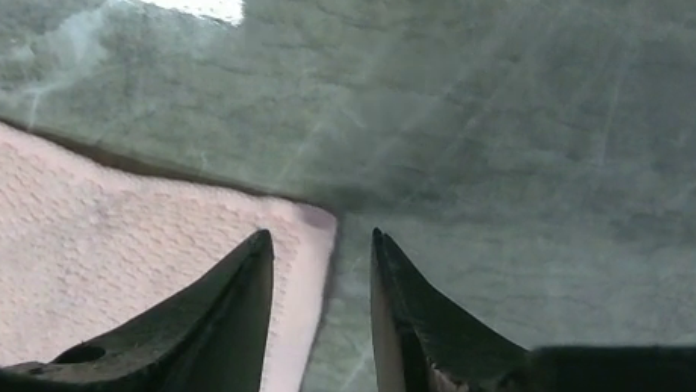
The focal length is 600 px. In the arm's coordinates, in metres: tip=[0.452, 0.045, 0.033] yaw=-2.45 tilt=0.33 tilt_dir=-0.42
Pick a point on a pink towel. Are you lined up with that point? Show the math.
Pink towel: at (0, 247)
Going straight down, the gripper lands at: (331, 205)
Error right in the image ~ -0.110 m
Error up in the image ~ -0.028 m
Image right, in the arm's axes = (cos(yaw), sin(yaw)) = (cos(-2.45), sin(-2.45)) = (-0.770, -0.638)
Image up, in the arm's axes = (-sin(yaw), cos(yaw)) = (0.638, -0.770)
Move = error right * image right + error up * image up = -0.110 * (-0.770, -0.638) + (-0.028) * (0.638, -0.770) = (0.067, 0.092) m
New position = tip + move = (0.452, 0.045) + (0.067, 0.092) = (0.519, 0.137) m
Length of the move = sqrt(0.067**2 + 0.092**2) = 0.114 m
Lined up (within 0.02 m)? 0.114 >= 0.02, so no
